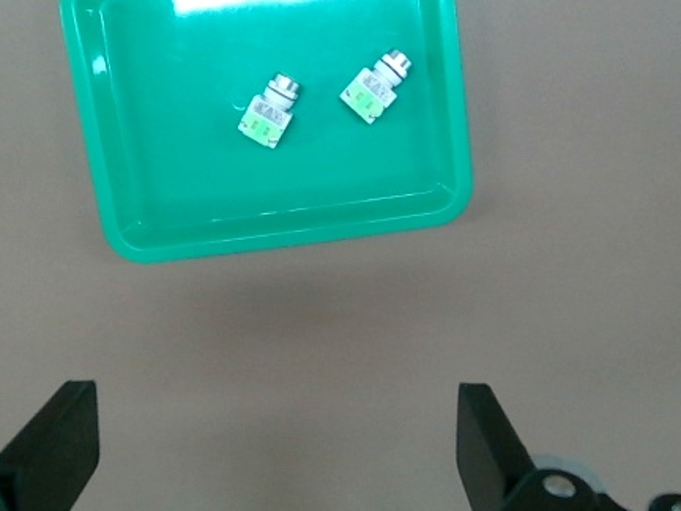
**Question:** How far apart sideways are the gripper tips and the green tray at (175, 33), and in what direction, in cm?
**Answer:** 11.7cm to the left, roughly.

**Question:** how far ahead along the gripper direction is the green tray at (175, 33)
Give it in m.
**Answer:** Estimated 0.393m.

